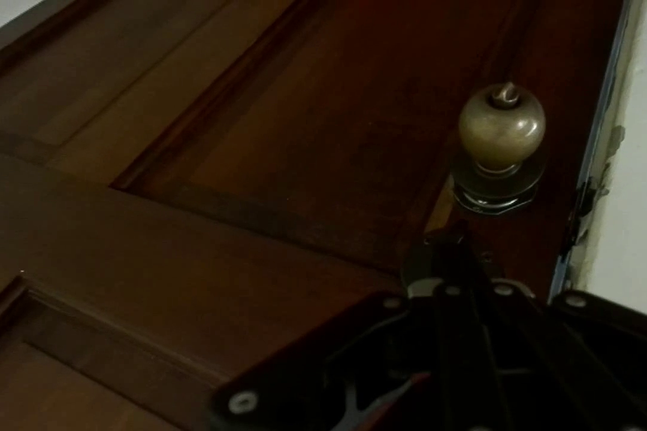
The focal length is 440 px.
Measured across, the brass knob comes to 5.1 cm.
The distance between the camera and the brass knob comes out to 25.9 cm.
